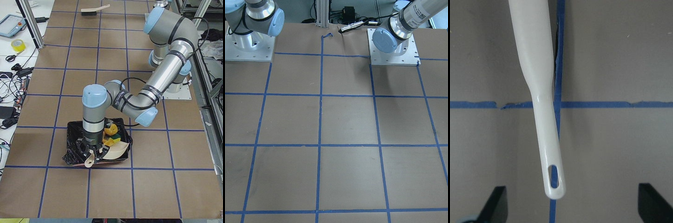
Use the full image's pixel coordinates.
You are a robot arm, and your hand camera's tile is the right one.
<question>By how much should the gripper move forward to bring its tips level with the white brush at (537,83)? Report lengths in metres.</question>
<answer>about 0.082 m</answer>
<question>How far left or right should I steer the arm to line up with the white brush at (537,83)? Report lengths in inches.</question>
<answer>1.2 in left</answer>
